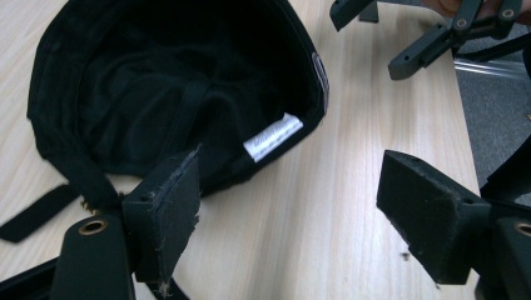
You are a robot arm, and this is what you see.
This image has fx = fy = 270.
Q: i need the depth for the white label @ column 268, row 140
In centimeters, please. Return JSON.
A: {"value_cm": 14.4}
